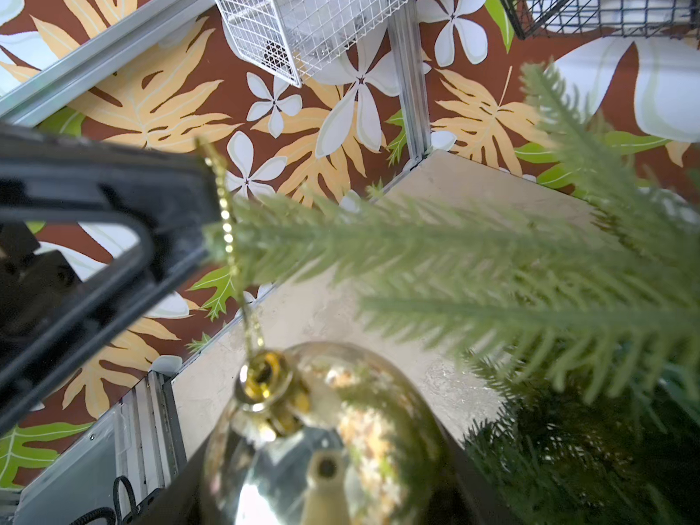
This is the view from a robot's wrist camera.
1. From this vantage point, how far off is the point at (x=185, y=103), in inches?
Approximately 15.2 in
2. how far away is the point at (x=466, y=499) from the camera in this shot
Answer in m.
Approximately 0.063 m
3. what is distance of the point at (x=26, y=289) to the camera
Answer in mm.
Approximately 68 mm
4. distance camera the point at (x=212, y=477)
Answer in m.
Approximately 0.063 m
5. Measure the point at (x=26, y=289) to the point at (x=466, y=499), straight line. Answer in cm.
Approximately 11.3 cm
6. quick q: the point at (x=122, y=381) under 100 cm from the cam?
Yes
